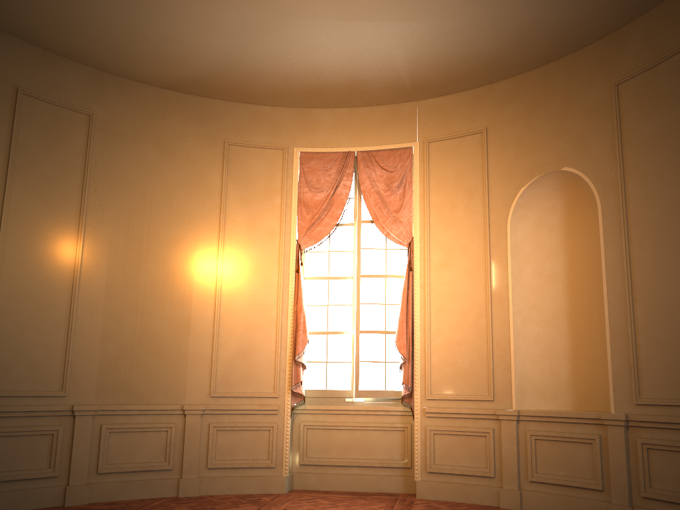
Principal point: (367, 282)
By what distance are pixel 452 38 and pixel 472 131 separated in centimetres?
109

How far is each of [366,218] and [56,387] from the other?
3.53 metres

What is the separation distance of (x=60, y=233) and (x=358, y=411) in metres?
3.46

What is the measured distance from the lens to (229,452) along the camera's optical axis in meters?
6.04

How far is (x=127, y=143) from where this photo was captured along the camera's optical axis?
20.1 ft

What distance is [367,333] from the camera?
6.41 metres

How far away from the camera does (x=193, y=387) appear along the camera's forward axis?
6.05 m

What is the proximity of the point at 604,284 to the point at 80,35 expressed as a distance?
5266mm

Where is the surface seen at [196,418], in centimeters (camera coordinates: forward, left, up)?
(596, 173, -138)

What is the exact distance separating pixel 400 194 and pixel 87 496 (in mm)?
4287

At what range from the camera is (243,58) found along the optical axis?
5.82 m

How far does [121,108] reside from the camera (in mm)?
6128

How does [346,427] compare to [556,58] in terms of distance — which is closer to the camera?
[556,58]

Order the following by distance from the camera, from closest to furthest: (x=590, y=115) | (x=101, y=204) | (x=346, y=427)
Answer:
1. (x=590, y=115)
2. (x=101, y=204)
3. (x=346, y=427)

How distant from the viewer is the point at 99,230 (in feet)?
19.1

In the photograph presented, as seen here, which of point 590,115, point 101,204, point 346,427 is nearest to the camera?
point 590,115

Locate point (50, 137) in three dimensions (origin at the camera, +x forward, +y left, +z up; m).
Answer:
(5.64, 3.03, 1.39)

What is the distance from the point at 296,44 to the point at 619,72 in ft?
9.68

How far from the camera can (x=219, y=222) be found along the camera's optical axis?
6415 millimetres

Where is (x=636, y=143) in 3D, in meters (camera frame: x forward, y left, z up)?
(5.00, -2.29, 1.18)

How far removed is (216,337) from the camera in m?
6.19

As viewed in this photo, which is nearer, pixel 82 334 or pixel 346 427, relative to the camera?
pixel 82 334
